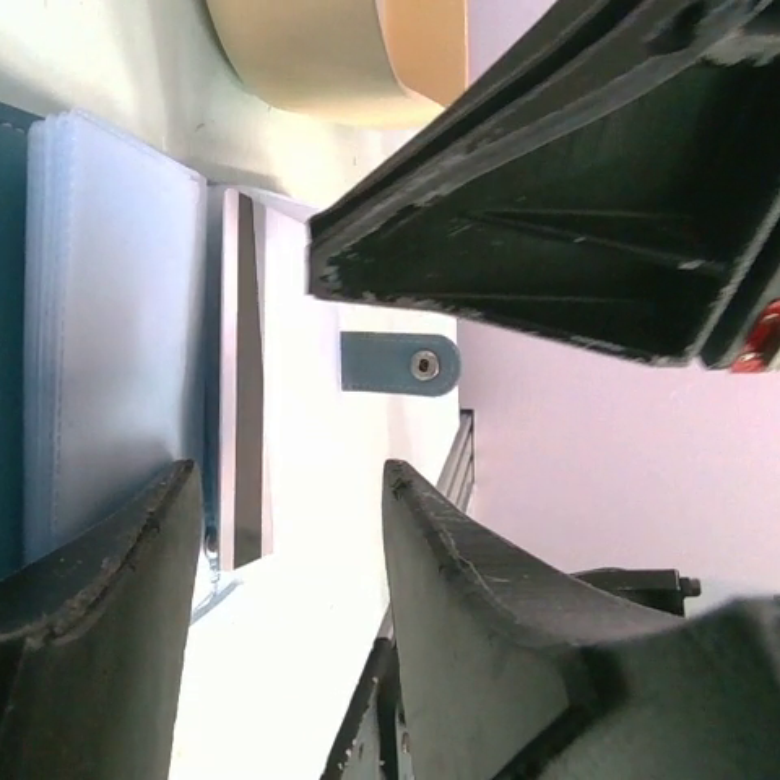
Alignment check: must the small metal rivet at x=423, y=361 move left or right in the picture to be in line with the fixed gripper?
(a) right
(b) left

b

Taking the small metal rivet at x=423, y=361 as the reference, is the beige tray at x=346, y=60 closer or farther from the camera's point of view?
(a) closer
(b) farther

a

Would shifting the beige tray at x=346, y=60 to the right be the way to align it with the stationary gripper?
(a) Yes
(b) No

b

